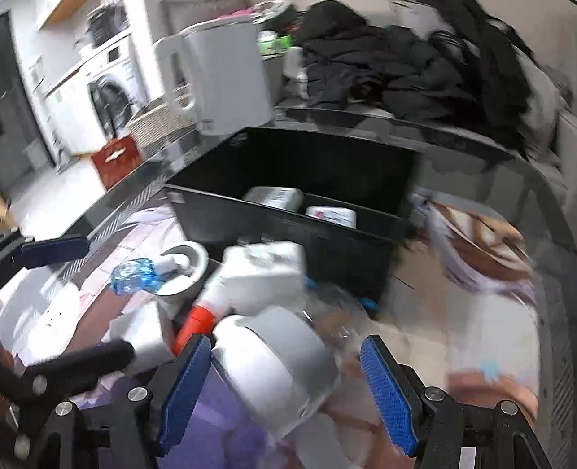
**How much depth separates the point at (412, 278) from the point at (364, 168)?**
Something like 3.5 cm.

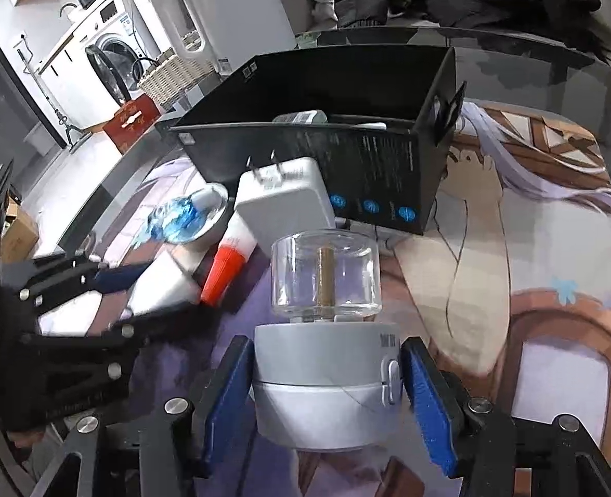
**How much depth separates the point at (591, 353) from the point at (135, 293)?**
Something like 8.1 cm.

